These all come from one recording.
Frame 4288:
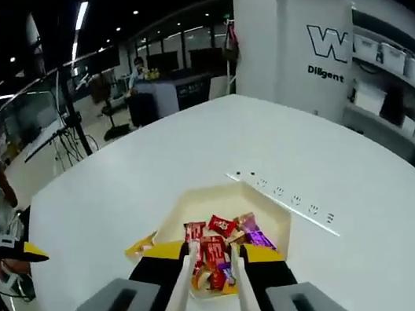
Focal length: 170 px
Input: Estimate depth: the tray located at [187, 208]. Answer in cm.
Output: 29
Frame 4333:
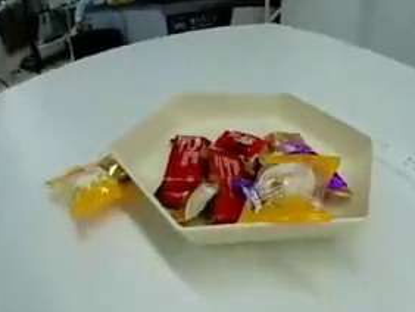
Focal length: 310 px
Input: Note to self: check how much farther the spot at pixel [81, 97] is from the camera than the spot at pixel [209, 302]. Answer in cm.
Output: 28
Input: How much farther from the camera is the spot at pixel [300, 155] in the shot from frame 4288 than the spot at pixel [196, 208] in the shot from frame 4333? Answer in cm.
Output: 24
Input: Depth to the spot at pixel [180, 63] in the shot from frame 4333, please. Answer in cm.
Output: 55
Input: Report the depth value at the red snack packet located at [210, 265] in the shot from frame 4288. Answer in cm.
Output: 19
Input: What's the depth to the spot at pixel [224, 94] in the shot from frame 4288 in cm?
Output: 252
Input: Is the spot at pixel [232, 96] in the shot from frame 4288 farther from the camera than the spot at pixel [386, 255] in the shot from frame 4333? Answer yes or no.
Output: Yes.
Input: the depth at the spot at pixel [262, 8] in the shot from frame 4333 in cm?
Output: 242
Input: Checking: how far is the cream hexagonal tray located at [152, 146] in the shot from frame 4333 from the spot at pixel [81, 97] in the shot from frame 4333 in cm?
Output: 23
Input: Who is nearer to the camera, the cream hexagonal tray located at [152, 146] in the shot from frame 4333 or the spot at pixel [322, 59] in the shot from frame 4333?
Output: cream hexagonal tray located at [152, 146] in the shot from frame 4333
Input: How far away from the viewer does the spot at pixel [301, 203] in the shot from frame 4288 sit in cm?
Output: 29
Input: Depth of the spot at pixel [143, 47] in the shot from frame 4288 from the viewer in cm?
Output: 422
